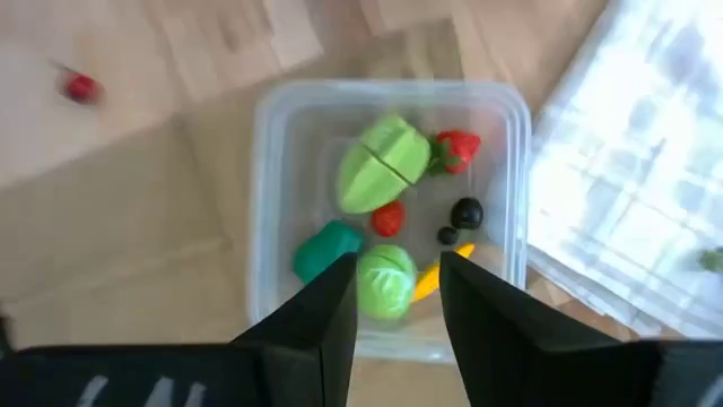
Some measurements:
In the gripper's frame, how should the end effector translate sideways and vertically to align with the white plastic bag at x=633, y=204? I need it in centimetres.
Right by 17.7 centimetres / down by 3.5 centimetres.
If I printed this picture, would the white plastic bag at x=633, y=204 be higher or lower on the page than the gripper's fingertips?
Higher.
